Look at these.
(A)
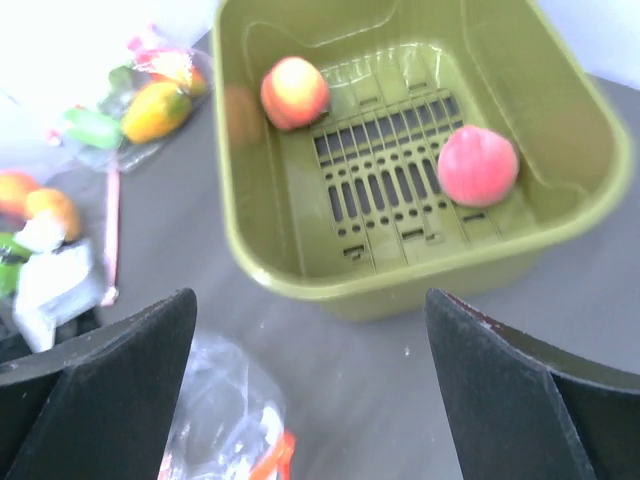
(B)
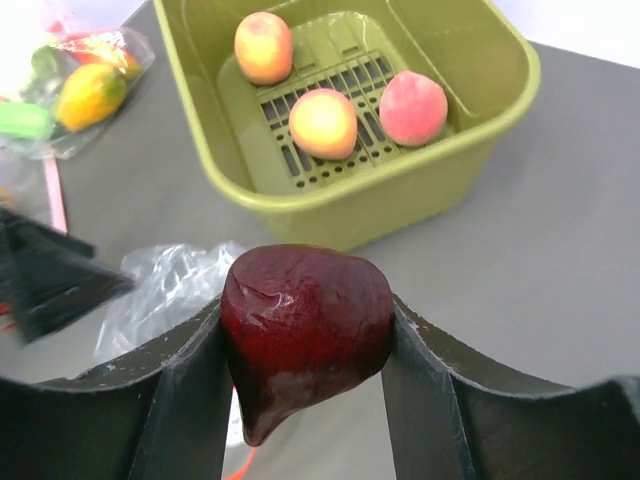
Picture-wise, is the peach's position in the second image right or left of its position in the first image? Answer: right
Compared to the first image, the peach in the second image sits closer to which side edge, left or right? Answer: right
